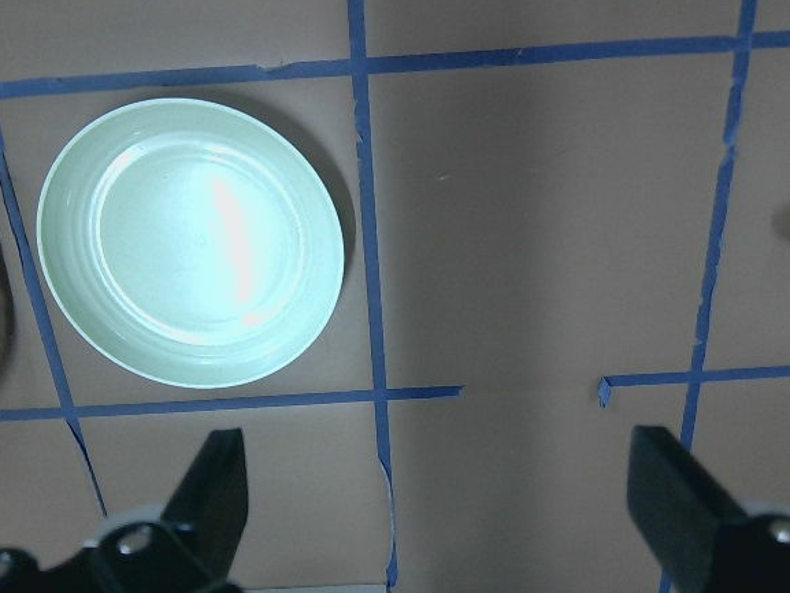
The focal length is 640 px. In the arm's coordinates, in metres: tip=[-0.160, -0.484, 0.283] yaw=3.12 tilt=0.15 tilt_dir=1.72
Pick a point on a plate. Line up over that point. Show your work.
Plate: at (192, 241)
Going straight down, the gripper lands at: (404, 195)
Gap right in the image ≈ -0.143 m
Gap up in the image ≈ -0.027 m
Image right, in the arm's axes = (cos(yaw), sin(yaw)) = (cos(3.12), sin(3.12)) = (-1.000, 0.022)
Image up, in the arm's axes = (-sin(yaw), cos(yaw)) = (-0.022, -1.000)
Move = gap right × image right + gap up × image up = -0.143 × (-1.000, 0.022) + (-0.027) × (-0.022, -1.000) = (0.144, 0.024) m
New position = tip + move = (-0.160, -0.484) + (0.144, 0.024) = (-0.016, -0.460) m
Length of the move = √(0.144² + 0.024²) = 0.146 m
Already lined up (within 0.02 m)? 0.146 ≥ 0.02, so no
